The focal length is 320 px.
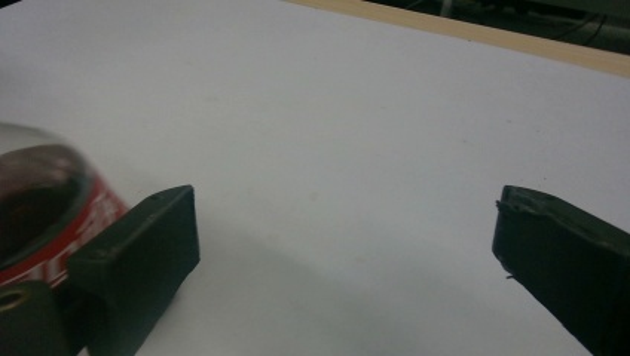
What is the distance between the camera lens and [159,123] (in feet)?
0.982

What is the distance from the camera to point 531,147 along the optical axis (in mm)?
257

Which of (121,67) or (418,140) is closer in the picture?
(418,140)

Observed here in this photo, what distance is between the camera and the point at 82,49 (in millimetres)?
401

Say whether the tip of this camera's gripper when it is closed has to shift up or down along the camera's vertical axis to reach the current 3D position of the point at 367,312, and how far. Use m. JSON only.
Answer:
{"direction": "down", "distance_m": 0.070}

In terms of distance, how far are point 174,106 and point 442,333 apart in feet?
0.966

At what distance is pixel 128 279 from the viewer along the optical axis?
6.3 cm

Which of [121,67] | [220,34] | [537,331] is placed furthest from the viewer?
[220,34]

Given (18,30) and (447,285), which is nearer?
(447,285)

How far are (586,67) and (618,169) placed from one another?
179 mm

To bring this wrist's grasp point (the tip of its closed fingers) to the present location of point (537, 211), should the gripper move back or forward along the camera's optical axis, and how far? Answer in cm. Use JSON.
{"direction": "back", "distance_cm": 3.7}

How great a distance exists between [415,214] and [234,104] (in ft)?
0.648

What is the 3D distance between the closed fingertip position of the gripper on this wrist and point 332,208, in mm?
118

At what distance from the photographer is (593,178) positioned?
234 mm

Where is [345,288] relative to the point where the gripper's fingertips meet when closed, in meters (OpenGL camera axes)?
(0.010, -0.060, -0.079)

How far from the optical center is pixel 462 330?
174 mm

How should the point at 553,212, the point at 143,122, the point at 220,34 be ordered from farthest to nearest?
the point at 220,34, the point at 143,122, the point at 553,212

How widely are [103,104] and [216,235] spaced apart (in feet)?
0.698

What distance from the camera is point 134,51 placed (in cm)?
39.1

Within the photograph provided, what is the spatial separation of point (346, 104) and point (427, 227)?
0.142 meters

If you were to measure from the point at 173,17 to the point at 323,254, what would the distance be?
1.375ft

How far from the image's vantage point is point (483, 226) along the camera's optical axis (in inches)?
8.41

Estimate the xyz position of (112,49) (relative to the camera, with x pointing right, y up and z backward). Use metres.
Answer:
(-0.251, 0.159, -0.398)

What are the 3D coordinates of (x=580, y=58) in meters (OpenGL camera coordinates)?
(0.303, 0.136, -0.366)

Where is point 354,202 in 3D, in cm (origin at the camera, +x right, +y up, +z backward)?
(2.8, -1.8, -23.1)

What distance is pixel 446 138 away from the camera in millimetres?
268

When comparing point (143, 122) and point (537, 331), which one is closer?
point (537, 331)
